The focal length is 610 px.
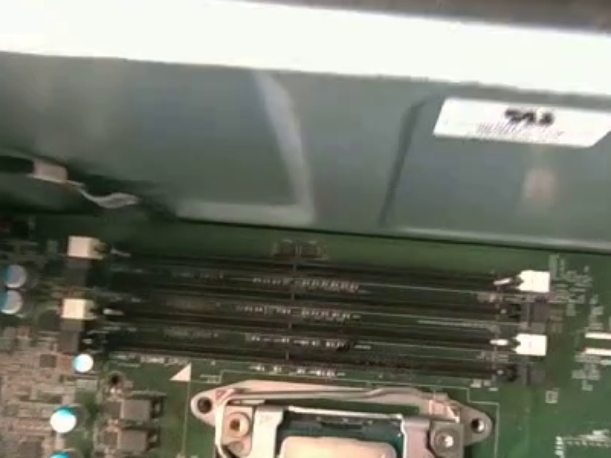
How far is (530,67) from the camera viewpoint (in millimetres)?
66

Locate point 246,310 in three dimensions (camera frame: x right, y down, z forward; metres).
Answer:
(-0.020, 0.028, 0.211)

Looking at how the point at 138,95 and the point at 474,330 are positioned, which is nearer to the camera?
the point at 138,95

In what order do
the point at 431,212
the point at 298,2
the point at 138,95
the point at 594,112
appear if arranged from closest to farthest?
the point at 298,2
the point at 594,112
the point at 138,95
the point at 431,212

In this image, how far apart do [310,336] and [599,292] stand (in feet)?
0.337

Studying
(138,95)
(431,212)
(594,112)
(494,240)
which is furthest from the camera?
(494,240)

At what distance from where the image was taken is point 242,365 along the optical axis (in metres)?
0.208

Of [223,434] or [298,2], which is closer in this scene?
[298,2]

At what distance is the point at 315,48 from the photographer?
67mm

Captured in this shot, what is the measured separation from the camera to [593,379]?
0.199 meters

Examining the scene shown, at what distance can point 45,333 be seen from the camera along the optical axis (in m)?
0.215

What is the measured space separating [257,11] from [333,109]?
0.142 ft

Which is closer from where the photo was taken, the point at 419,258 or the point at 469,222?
the point at 469,222

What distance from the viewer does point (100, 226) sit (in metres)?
0.219

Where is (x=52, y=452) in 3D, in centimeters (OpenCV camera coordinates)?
(-8.6, 7.6, 20.7)

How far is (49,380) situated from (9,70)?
12.8 cm

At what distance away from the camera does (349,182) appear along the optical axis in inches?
6.05

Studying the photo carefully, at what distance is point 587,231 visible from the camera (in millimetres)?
176

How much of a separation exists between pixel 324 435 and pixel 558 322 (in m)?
0.090

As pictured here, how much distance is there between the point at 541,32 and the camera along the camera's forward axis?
6.6 centimetres

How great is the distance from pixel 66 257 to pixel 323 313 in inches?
3.61

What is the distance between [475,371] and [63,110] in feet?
0.480

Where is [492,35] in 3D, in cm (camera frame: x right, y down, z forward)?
(2.0, -2.1, 6.6)
